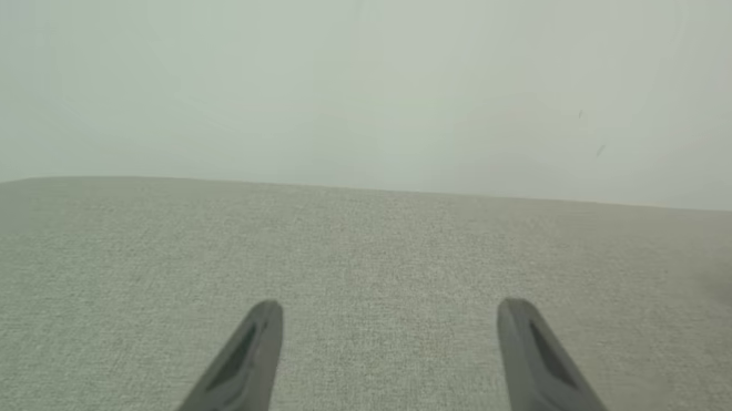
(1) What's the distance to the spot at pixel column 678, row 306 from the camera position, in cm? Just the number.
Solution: 28
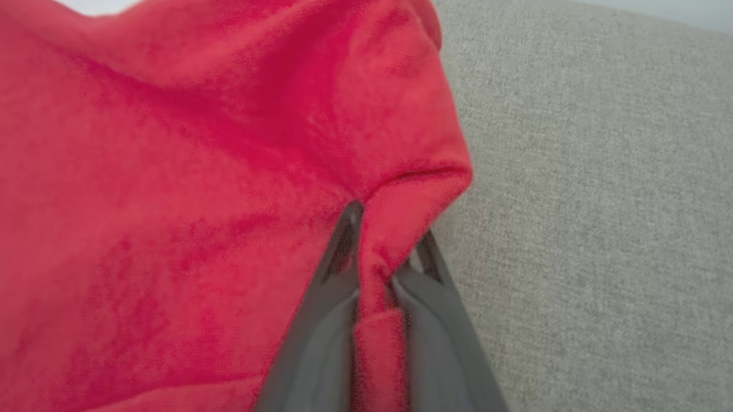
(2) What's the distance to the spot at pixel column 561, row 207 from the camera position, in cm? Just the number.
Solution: 15
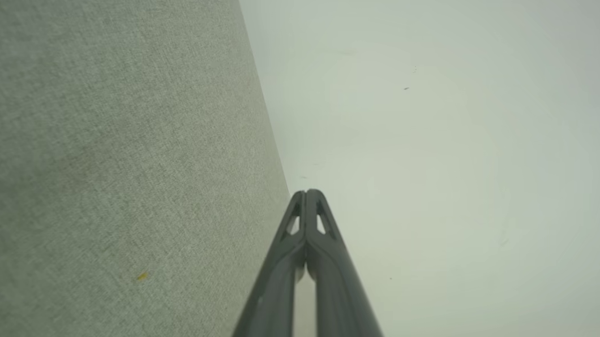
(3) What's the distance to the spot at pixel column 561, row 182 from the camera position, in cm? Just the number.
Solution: 48
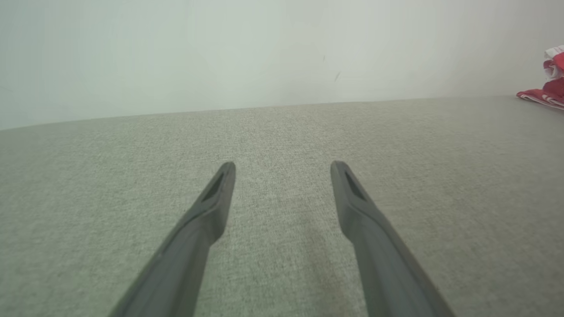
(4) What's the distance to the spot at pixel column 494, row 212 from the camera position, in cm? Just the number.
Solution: 15
